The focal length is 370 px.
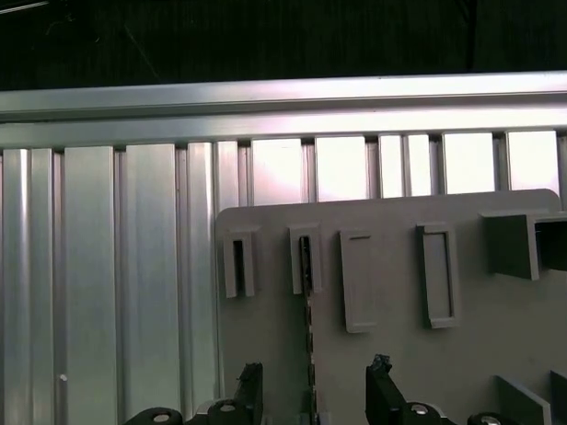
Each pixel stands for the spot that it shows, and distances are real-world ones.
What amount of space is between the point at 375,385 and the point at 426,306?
0.317ft

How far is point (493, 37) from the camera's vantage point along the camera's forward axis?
101.9cm

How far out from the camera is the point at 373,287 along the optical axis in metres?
0.209

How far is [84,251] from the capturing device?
224mm

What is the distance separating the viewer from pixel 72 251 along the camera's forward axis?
0.224 m

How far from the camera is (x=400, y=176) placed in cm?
22.4

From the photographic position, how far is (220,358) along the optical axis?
22.1cm

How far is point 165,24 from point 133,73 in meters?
0.164

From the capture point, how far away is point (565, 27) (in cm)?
102.4

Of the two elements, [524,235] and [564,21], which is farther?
[564,21]

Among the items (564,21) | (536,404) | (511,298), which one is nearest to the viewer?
(536,404)

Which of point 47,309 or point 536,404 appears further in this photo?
point 47,309

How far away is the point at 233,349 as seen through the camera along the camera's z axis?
8.55 inches

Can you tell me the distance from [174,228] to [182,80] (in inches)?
35.51

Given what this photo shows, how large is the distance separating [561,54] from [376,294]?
3.913 feet

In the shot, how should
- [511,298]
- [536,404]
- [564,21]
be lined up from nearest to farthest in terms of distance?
[536,404] → [511,298] → [564,21]

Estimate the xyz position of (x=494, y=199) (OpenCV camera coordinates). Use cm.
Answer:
(12.8, -0.8, 21.8)

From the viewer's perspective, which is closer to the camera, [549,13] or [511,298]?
[511,298]

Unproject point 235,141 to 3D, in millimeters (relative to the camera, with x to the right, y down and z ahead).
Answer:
(-30, -44, 227)

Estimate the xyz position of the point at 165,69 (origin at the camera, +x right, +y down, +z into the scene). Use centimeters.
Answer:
(-33.0, -40.0, 101.7)

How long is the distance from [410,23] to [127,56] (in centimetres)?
80.0

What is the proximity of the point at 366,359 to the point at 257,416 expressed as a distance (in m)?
0.108

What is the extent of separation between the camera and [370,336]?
0.215 meters
